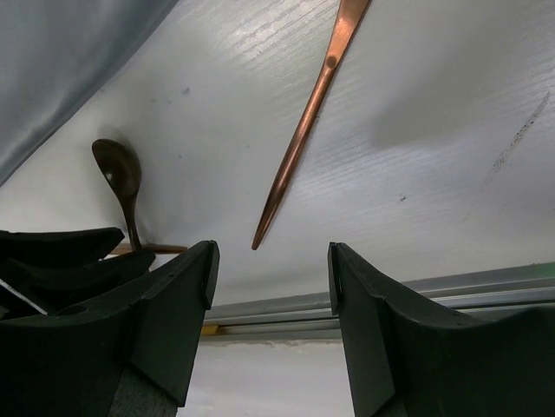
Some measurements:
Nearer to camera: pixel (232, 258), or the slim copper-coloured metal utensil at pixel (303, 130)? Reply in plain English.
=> Looks like the slim copper-coloured metal utensil at pixel (303, 130).
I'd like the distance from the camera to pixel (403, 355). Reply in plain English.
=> The depth is 0.061 metres.
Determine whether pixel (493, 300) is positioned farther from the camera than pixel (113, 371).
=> yes
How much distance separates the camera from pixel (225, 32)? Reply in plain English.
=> Depth: 0.162 metres.
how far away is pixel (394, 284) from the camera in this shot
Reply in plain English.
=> Estimated at 0.096 metres.
